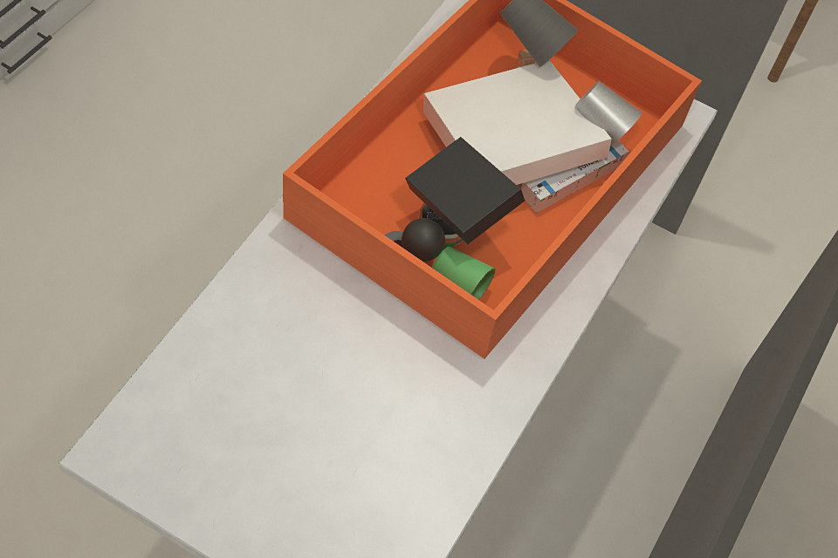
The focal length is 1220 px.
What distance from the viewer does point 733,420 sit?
2.21 m

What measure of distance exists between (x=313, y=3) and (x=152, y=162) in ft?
2.11

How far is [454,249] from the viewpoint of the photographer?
1.88m

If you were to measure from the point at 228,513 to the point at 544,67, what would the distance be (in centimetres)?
92.7

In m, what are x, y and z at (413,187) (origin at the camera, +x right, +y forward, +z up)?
(-0.009, 1.903, 0.142)

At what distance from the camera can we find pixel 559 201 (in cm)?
202.0

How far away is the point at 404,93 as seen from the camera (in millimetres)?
2053

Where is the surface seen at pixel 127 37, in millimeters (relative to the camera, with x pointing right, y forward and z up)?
(-730, 3049, 603)

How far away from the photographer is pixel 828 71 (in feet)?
10.50

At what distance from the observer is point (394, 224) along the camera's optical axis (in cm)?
196.7

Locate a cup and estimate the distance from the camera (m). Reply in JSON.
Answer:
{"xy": [464, 271], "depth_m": 1.848}

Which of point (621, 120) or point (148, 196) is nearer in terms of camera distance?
point (621, 120)

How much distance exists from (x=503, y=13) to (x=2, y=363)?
1.29 meters

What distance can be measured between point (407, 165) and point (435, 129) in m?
0.08

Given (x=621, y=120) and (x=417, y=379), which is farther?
(x=621, y=120)

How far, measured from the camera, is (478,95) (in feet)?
6.67

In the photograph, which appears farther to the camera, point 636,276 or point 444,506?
point 636,276

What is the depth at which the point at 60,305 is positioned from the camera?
2.63 metres
